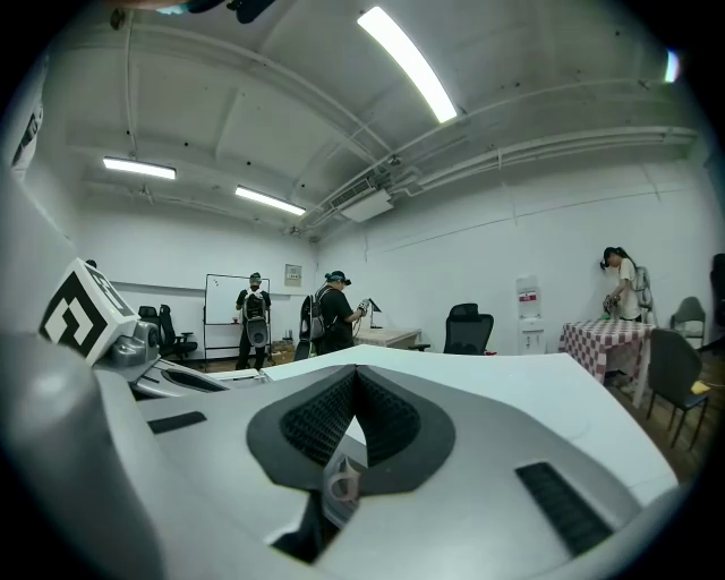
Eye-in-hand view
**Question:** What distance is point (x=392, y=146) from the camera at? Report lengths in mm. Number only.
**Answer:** 2258

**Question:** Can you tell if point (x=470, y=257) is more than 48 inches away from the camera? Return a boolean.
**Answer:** True

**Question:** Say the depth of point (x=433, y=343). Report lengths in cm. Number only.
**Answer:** 235.4

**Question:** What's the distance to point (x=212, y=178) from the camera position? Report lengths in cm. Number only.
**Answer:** 216.3

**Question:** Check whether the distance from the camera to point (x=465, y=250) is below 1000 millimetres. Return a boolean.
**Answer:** False

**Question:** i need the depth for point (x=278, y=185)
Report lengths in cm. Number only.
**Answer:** 272.9

